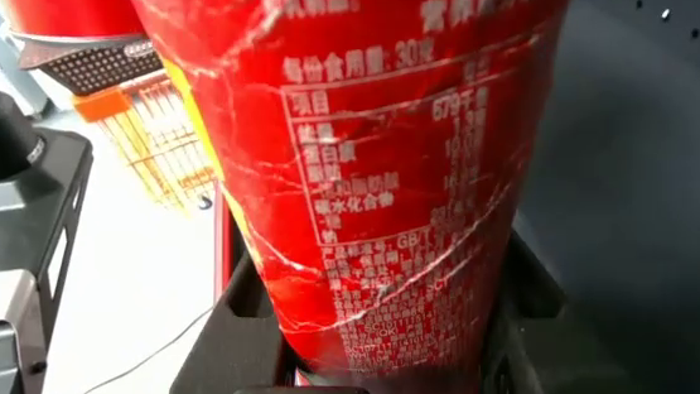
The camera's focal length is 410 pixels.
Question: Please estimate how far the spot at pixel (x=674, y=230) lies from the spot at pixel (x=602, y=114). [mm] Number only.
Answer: 89

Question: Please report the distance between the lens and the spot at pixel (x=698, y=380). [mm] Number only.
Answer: 146

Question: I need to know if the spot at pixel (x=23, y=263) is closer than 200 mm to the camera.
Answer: Nope.

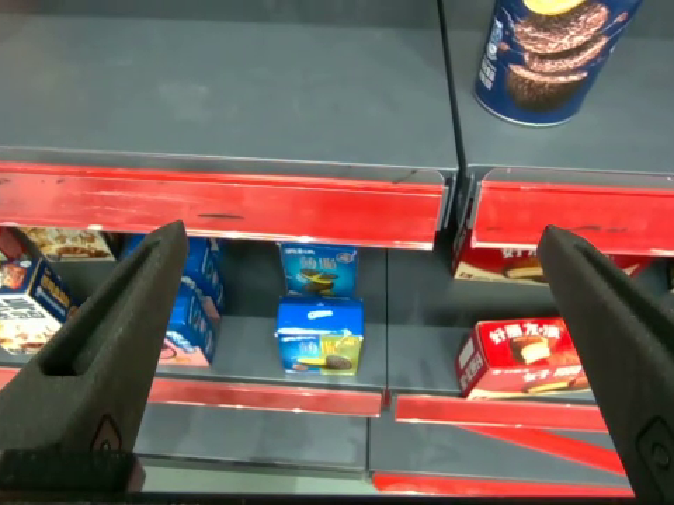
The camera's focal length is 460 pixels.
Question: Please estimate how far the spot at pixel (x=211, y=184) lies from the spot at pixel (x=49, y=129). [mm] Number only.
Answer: 107

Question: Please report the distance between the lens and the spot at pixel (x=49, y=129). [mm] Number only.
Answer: 277

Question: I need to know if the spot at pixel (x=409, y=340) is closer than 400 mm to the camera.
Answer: Nope.

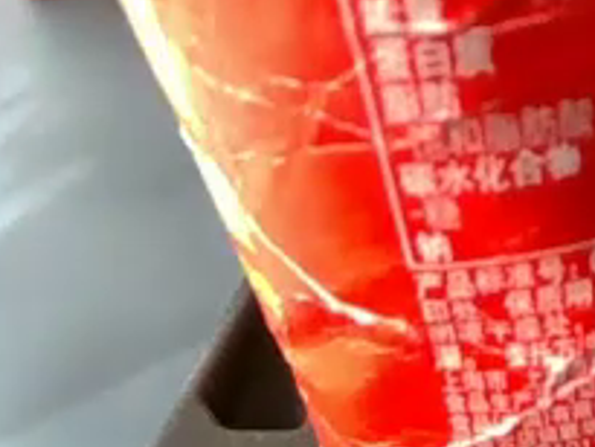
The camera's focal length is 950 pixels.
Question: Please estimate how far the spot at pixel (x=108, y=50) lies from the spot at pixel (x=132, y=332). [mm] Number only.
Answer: 123

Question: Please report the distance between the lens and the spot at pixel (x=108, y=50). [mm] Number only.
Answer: 339

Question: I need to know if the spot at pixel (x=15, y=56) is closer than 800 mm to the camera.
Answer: Yep.

